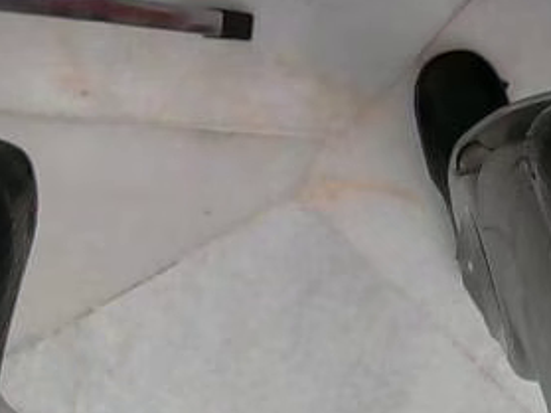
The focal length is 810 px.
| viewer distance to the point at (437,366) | 26 inches |
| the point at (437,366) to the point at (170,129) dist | 11 inches |
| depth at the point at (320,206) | 26 inches |
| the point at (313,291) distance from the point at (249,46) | 8 inches |
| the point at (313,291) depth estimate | 26 inches |
